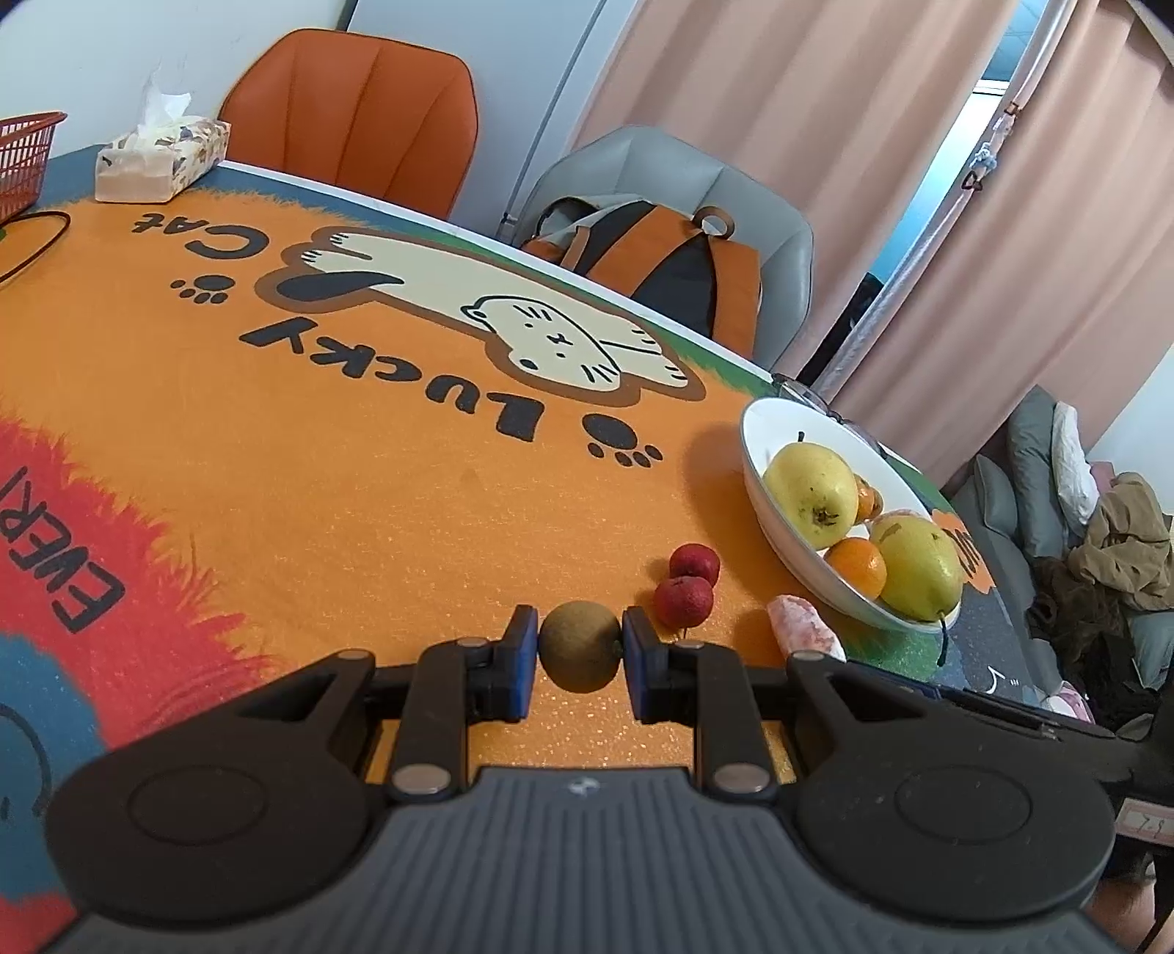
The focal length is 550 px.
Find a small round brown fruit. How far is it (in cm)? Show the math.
Location: (579, 644)
Endpoints: (580, 600), (580, 693)
Size in the image = 693 − 600 = 93 px
Real size ≈ 2.5 cm
Distance = focal length × real size / size in the image = 550 × 2.5 / 93 = 14.8 cm
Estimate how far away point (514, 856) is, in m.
0.047
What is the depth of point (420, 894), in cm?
4.0
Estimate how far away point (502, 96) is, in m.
0.844
